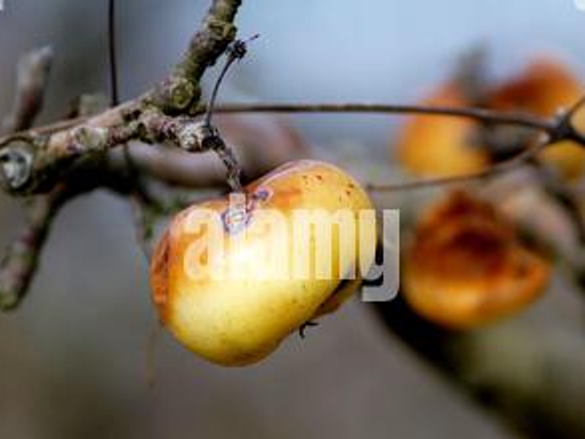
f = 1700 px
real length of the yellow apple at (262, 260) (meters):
0.066
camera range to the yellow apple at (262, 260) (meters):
0.462
